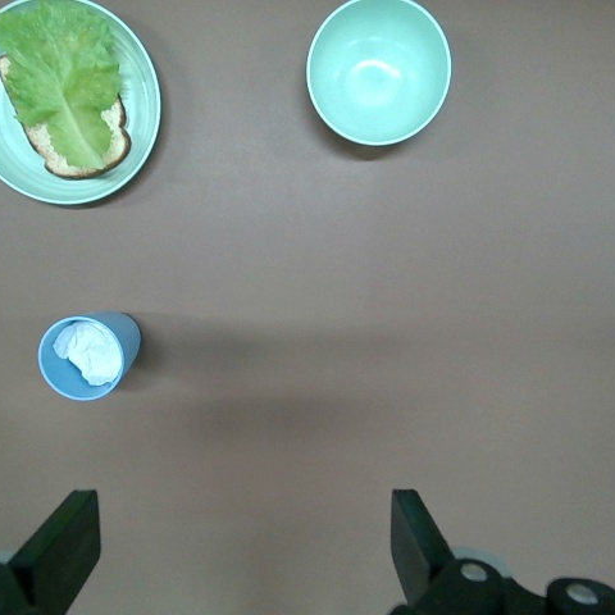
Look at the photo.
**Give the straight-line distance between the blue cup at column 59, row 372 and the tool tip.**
around 37.4 cm

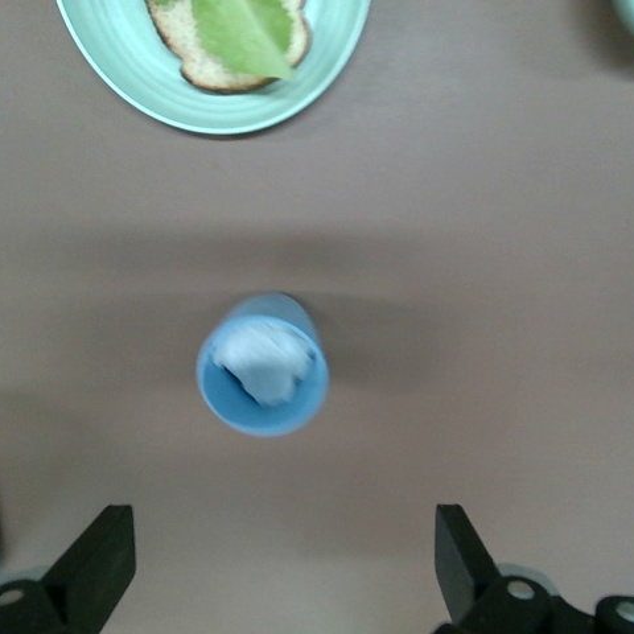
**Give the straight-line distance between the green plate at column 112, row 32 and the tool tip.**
around 32.9 cm

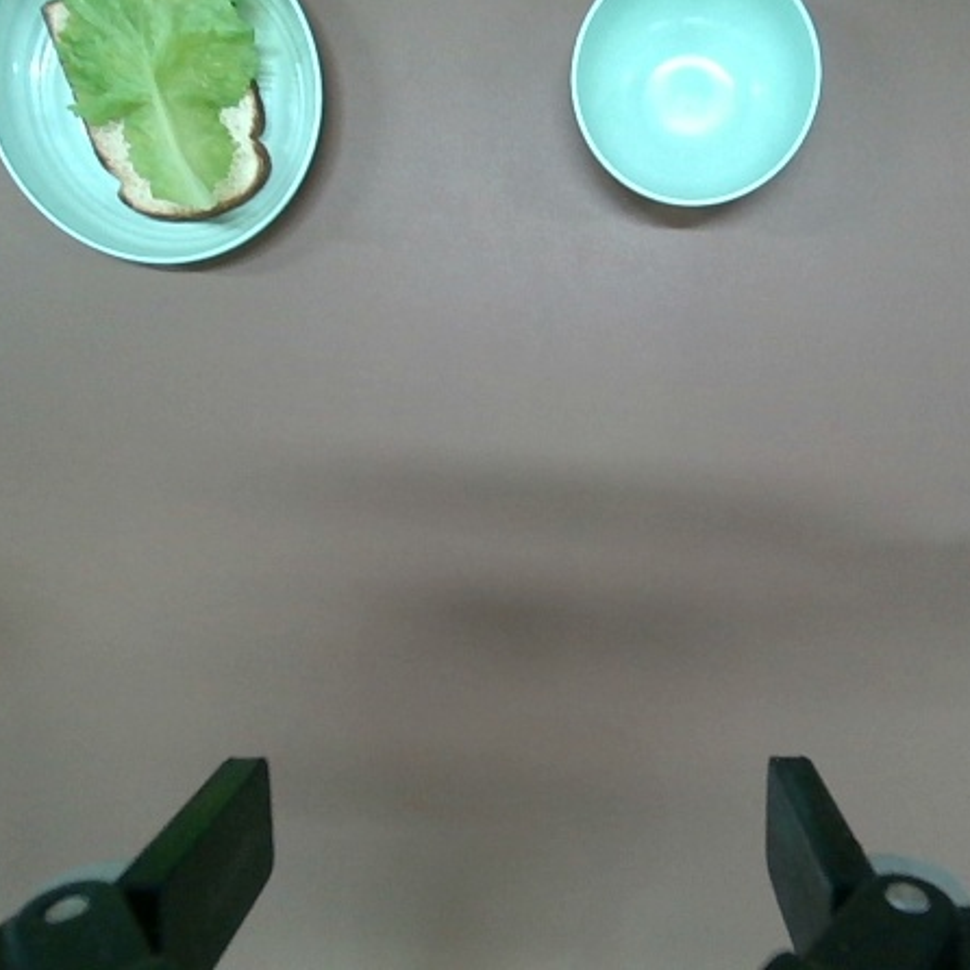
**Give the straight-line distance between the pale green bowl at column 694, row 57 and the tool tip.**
around 44.6 cm

